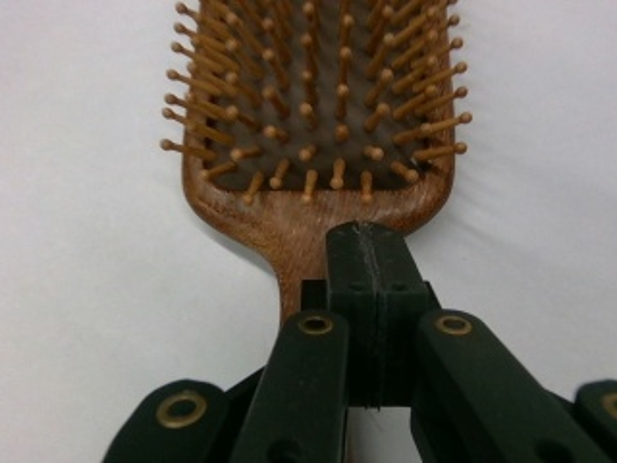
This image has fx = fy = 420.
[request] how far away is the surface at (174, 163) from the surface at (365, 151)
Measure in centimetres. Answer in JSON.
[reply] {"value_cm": 7.6}
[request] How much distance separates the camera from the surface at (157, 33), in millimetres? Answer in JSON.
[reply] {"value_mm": 164}
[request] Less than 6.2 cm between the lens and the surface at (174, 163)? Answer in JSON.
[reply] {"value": false}
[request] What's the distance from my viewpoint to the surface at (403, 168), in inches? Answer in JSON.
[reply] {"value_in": 4.0}
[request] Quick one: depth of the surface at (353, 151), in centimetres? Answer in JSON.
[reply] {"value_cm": 10.6}
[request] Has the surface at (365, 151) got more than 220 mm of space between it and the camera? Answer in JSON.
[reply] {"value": false}
